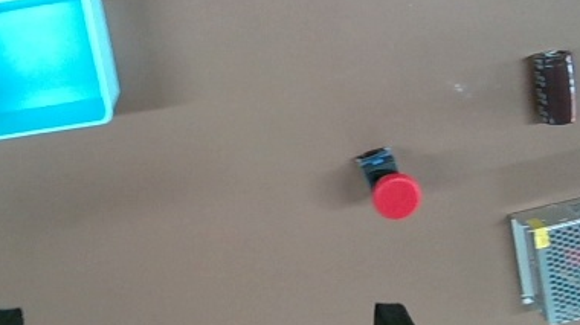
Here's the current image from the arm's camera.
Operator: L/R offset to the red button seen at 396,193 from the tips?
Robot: 13.5 centimetres to the right.
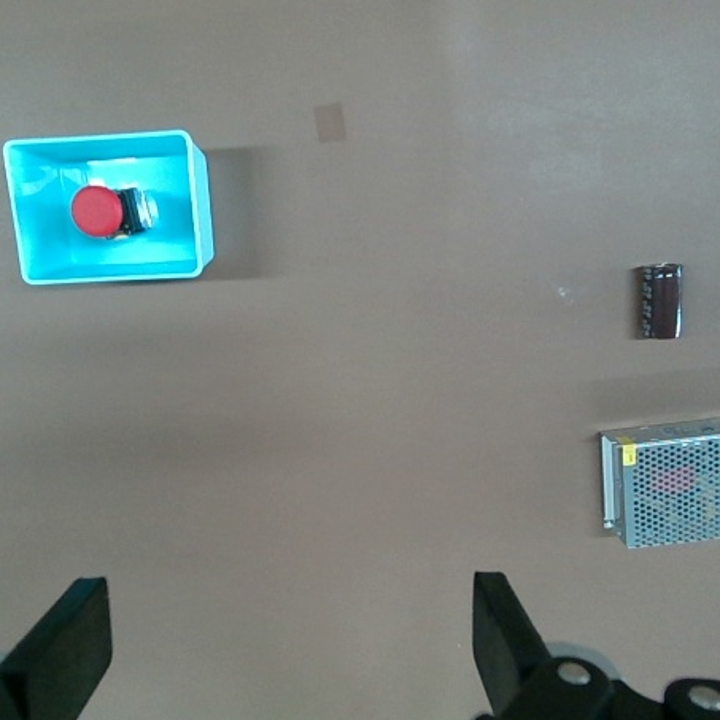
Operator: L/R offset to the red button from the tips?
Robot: 16.6 centimetres to the left.
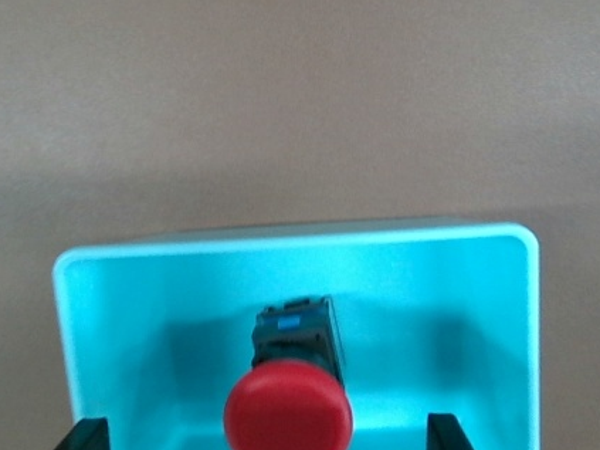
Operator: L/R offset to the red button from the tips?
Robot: 0.6 centimetres to the right.
